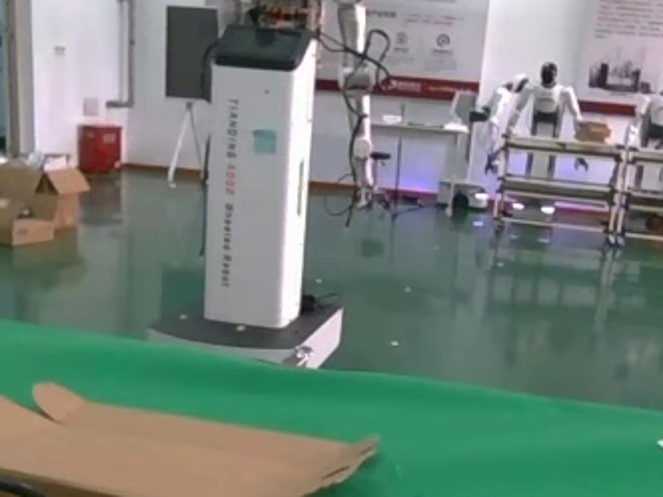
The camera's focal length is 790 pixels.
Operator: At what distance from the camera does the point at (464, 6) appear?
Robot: About 649cm
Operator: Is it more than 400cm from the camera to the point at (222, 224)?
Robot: No
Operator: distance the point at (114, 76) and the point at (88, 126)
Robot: About 55cm
